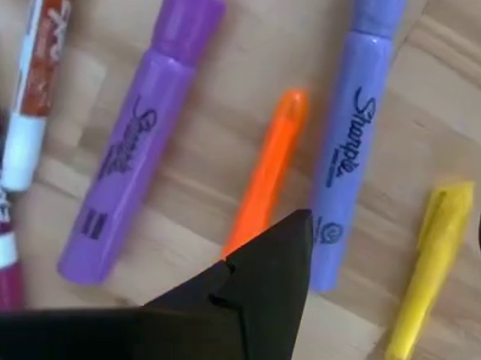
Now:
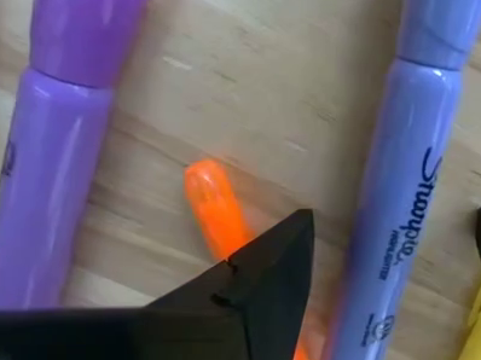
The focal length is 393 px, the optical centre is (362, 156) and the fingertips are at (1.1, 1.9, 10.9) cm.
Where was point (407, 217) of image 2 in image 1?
[344, 139]
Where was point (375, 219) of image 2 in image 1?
[327, 146]
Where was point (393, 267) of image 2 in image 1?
[335, 178]
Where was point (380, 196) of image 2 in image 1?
[332, 129]
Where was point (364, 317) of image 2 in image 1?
[316, 219]
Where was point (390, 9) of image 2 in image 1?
[346, 1]
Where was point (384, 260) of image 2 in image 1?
[329, 172]
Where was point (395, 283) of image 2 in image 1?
[341, 195]
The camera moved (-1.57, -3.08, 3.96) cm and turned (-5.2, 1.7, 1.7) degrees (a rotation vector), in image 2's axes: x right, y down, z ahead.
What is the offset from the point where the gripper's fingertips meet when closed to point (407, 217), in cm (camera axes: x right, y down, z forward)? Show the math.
Same point in image 1: (344, 139)
Lens distortion: small
With the camera's turn undone = (344, 139) rotated by (5.2, -1.7, -1.7) degrees = (331, 104)
Parallax in y = 104 - 217 = -113 px
Pixels from centre = 104 - 156 = -52 px
Depth = (focal length · move down - pixels from centre · move ahead) / parallax = (393 · (-3.08) - (-52) · 3.96) / (-113) = (-1210.44 - (-205.92)) / (-113) = -1004.52 / (-113) = 8.9 cm
Right of the camera = (x - centre x) · depth / focal length = (407 - 362) · 8.9 / 393 = 1.0 cm
Down from the camera = (y - centre y) · depth / focal length = (217 - 156) · 8.9 / 393 = 1.4 cm
From the fingertips = (right, down, depth) - fingertips = (1.0, 1.4, 8.9) - (1.1, 1.9, 10.9) = (-0.1, -0.5, -2.0) cm
Between the fingers? maybe
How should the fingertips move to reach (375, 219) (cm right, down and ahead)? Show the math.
Same point in image 1: (327, 146)
Lens distortion: small
With the camera's turn undone = (327, 146) rotated by (5.2, -1.7, -1.7) degrees = (314, 111)
Parallax in y = 111 - 219 = -108 px
Pixels from centre = 111 - 156 = -45 px
Depth = (focal length · move down - pixels from centre · move ahead) / parallax = (393 · (-3.08) - (-45) · 3.96) / (-108) = (-1210.44 - (-178.2)) / (-108) = -1032.24 / (-108) = 9.6 cm
Right of the camera = (x - centre x) · depth / focal length = (375 - 362) · 9.6 / 393 = 0.3 cm
Down from the camera = (y - centre y) · depth / focal length = (219 - 156) · 9.6 / 393 = 1.5 cm
From the fingertips = (right, down, depth) - fingertips = (0.3, 1.5, 9.6) - (1.1, 1.9, 10.9) = (-0.8, -0.4, -1.3) cm
Between the fingers? yes
